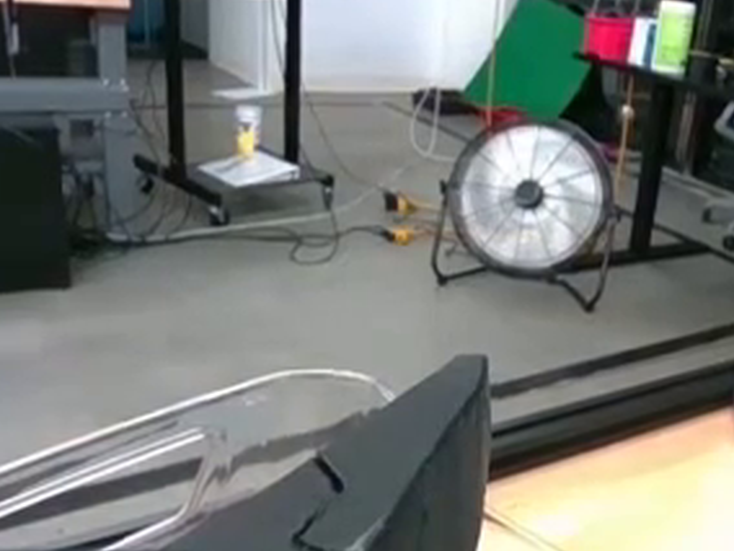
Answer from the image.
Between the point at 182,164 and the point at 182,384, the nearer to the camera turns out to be the point at 182,384.
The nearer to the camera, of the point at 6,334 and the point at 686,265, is the point at 6,334.
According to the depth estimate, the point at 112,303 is 2.38 m from the camera.
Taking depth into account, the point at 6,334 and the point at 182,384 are 0.51 m apart.
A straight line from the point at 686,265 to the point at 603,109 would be 0.73 m long.
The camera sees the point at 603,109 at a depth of 3.07 m.
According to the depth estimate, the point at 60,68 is 2.51 m from the camera.
